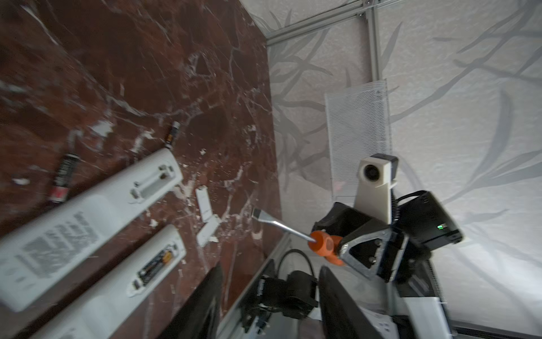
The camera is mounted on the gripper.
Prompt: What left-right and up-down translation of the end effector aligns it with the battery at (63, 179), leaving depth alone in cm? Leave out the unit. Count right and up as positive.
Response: [-18.6, 0.2]

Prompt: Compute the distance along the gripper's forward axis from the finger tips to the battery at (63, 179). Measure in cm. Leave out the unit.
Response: 9.1

